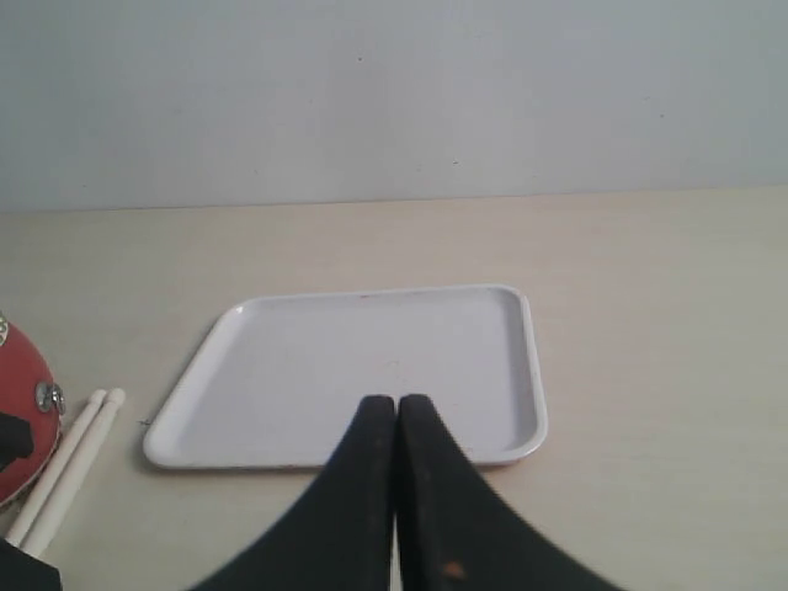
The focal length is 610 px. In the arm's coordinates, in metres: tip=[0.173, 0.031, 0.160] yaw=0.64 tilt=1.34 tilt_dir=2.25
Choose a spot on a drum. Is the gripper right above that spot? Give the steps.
Drum: at (31, 399)
Going straight down, the gripper lands: below the image
Offset right in the image ≈ -0.257 m
Offset up in the image ≈ 0.204 m
Image right, in the arm's axes = (cos(yaw), sin(yaw)) = (cos(0.64), sin(0.64)) = (0.802, 0.597)
Image up, in the arm's axes = (-sin(yaw), cos(yaw)) = (-0.597, 0.802)
Move = offset right * image right + offset up * image up = -0.257 * (0.802, 0.597) + 0.204 * (-0.597, 0.802) = (-0.328, 0.010) m
Goal = tip + move = (0.173, 0.031) + (-0.328, 0.010) = (-0.155, 0.041) m
Length of the move = sqrt((-0.328)^2 + 0.010^2) = 0.328 m
Lined up (within 0.02 m)? 0.328 >= 0.02, so no
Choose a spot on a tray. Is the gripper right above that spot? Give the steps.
Tray: at (266, 397)
Going straight down, the gripper lands: below the image
Offset right in the image ≈ -0.120 m
Offset up in the image ≈ 0.233 m
Image right, in the arm's axes = (cos(yaw), sin(yaw)) = (cos(0.64), sin(0.64)) = (0.802, 0.597)
Image up, in the arm's axes = (-sin(yaw), cos(yaw)) = (-0.597, 0.802)
Move = offset right * image right + offset up * image up = -0.120 * (0.802, 0.597) + 0.233 * (-0.597, 0.802) = (-0.235, 0.115) m
Goal = tip + move = (0.173, 0.031) + (-0.235, 0.115) = (-0.062, 0.146) m
Length of the move = sqrt((-0.235)^2 + 0.115^2) = 0.262 m
Lined up (within 0.02 m)? 0.262 >= 0.02, so no
